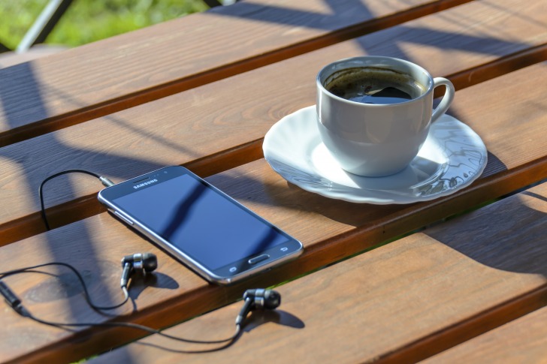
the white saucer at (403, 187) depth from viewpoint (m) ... 0.786
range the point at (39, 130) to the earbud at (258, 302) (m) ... 0.304
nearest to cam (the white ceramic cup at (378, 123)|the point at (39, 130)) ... white ceramic cup at (378, 123)
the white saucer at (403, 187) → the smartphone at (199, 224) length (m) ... 0.138
